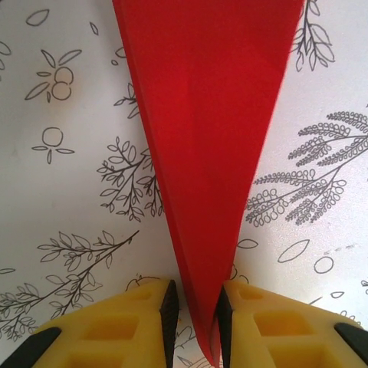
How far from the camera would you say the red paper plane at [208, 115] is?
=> approximately 8.1 centimetres
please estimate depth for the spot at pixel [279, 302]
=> approximately 7.2 centimetres
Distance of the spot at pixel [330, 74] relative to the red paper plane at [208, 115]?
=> approximately 3.7 centimetres
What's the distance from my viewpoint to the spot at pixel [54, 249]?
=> approximately 9.1 centimetres
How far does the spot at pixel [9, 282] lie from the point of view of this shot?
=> approximately 9.2 centimetres
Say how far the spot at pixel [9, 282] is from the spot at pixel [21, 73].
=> approximately 6.2 centimetres
